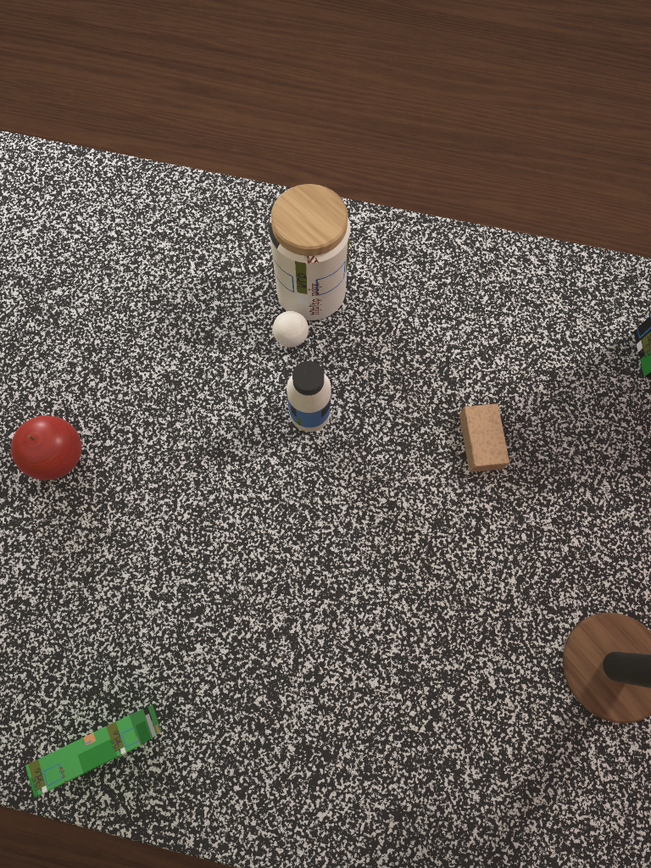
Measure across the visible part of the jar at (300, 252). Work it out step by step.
True size ≈ 7.4 cm
Endpoints: (272, 252), (347, 252)
Size in the image = 347 - 272 = 75 px
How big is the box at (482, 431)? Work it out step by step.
True size ≈ 6.9 cm
Endpoints: (478, 405), (489, 469)
Size in the image = √((489 - 478)² + (469 - 405)²) = 65 px
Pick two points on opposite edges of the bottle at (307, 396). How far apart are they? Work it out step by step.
True size ≈ 4.1 cm
Endpoints: (287, 396), (330, 396)
Size in the image = 330 - 287 = 43 px
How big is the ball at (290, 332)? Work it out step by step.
True size ≈ 3.8 cm
Endpoints: (290, 311), (290, 347)
Size in the image = 347 - 311 = 36 px
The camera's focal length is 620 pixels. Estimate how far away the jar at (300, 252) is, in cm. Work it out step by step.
Depth = focal length × true size / size in the image = 620 × 7.4 / 75 = 61.2 cm
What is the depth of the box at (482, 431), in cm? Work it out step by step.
Depth = focal length × true size / size in the image = 620 × 6.9 / 65 = 65.8 cm
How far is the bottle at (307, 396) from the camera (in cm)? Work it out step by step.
Depth = focal length × true size / size in the image = 620 × 4.1 / 43 = 59.1 cm
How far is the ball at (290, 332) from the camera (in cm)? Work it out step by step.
Depth = focal length × true size / size in the image = 620 × 3.8 / 36 = 65.4 cm
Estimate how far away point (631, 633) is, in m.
0.60
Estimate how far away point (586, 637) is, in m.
0.60
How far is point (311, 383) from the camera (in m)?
0.57
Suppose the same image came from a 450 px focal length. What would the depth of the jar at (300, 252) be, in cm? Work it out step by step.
Depth = focal length × true size / size in the image = 450 × 7.4 / 75 = 44.4 cm
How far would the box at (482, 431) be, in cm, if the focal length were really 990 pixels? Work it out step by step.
Depth = focal length × true size / size in the image = 990 × 6.9 / 65 = 105.1 cm
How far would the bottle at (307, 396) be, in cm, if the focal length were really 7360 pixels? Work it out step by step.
Depth = focal length × true size / size in the image = 7360 × 4.1 / 43 = 701.8 cm
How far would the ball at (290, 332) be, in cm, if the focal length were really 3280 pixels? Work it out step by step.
Depth = focal length × true size / size in the image = 3280 × 3.8 / 36 = 346.2 cm
